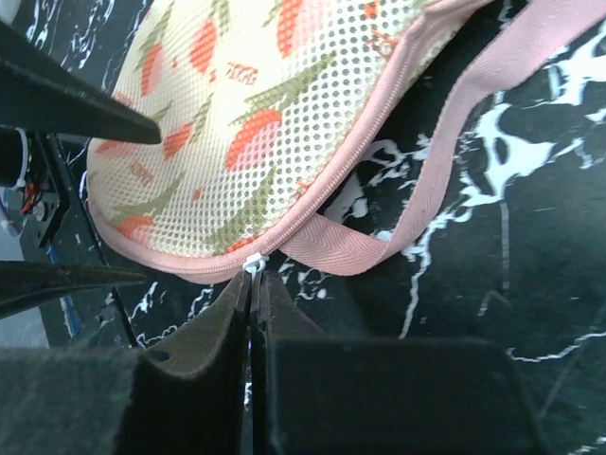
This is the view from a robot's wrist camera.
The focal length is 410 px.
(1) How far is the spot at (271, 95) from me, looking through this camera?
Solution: 6.5 in or so.
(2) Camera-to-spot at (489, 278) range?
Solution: Somewhere near 5.9 in.
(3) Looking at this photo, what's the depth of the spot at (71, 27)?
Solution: 15.1 in from the camera.
